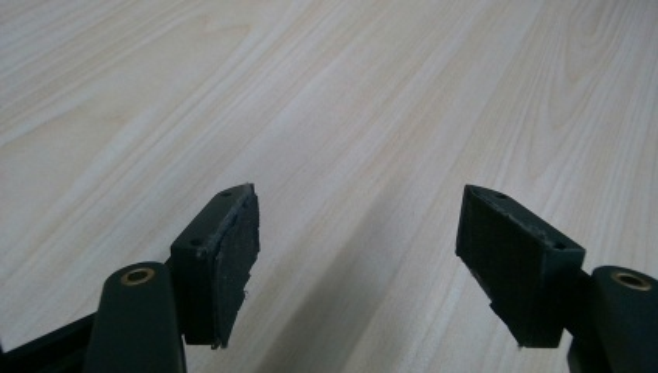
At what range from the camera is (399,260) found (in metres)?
0.14

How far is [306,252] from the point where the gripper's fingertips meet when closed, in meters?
0.04

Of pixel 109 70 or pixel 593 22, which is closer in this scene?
pixel 109 70

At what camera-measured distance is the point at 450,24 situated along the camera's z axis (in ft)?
0.69

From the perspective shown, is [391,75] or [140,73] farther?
[391,75]

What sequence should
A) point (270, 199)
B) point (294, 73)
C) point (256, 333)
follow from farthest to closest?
point (294, 73)
point (270, 199)
point (256, 333)

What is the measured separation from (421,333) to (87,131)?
0.16 m

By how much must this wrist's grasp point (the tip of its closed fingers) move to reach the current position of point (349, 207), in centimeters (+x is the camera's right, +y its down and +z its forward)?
(-0.1, 0.2, 3.4)

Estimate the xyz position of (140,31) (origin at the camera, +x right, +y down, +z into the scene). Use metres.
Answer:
(-0.096, -0.079, 0.170)

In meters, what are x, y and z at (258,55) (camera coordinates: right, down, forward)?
(-0.037, -0.069, 0.175)

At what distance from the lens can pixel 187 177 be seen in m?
0.14

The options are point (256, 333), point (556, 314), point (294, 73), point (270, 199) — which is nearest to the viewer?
point (556, 314)

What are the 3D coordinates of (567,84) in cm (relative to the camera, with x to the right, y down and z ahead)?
(14.4, -6.2, 20.2)

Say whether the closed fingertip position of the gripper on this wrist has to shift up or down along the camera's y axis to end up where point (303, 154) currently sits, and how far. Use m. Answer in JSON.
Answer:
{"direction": "up", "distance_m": 0.022}

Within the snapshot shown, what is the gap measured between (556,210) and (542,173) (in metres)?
0.02

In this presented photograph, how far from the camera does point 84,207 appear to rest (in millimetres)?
130

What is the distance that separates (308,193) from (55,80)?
0.13 metres

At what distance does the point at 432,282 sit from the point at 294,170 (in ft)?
0.25

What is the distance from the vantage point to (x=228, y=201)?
8.3 cm

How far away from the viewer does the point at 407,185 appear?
6.15 inches

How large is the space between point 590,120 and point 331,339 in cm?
18.9

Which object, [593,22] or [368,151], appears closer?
[368,151]

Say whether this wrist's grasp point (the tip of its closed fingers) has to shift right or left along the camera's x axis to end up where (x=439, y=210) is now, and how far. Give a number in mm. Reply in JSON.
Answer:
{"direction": "right", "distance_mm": 41}

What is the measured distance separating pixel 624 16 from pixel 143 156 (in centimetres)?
32.5

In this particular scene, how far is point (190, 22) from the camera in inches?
6.98

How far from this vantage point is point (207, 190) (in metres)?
0.14

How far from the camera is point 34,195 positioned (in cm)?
12.9
